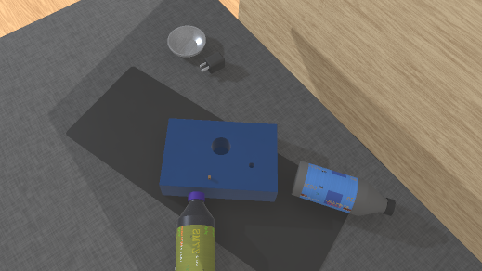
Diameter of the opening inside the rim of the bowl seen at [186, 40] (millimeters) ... 84 millimetres
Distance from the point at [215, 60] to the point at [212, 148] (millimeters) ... 210 millimetres
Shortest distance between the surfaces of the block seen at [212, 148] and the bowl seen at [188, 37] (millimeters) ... 178 millimetres
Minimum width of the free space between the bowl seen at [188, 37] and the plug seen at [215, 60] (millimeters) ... 26 millimetres
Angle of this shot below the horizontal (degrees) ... 63 degrees
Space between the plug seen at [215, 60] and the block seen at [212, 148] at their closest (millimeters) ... 142 millimetres
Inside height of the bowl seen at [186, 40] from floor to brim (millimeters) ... 22 millimetres
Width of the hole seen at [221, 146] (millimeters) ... 37 millimetres
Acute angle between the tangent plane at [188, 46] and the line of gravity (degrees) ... 90 degrees
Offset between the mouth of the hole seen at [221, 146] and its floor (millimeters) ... 43 millimetres
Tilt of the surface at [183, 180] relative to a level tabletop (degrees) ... 0 degrees
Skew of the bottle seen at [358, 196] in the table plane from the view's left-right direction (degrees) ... 18 degrees
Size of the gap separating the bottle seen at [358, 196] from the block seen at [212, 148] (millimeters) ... 28 millimetres
